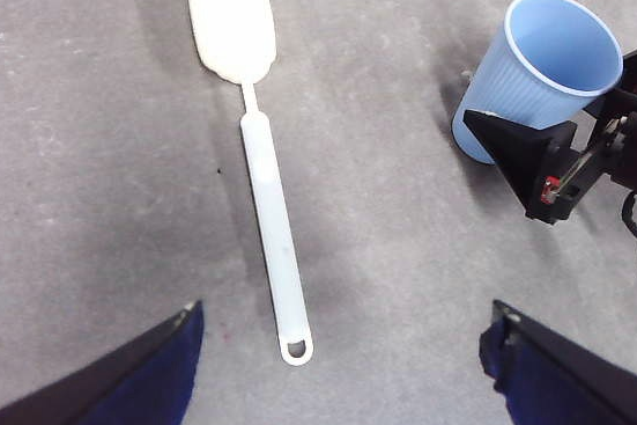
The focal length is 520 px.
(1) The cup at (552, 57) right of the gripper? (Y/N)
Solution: Y
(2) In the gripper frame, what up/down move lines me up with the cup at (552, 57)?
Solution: It's 4.4 cm up in the gripper's frame.
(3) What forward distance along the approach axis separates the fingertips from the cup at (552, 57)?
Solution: Something like 28.2 cm.
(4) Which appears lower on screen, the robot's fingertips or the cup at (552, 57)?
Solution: The robot's fingertips are lower in the photo.
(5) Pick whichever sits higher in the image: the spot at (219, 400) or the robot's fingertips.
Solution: In the image, the robot's fingertips appear higher than the spot at (219, 400).
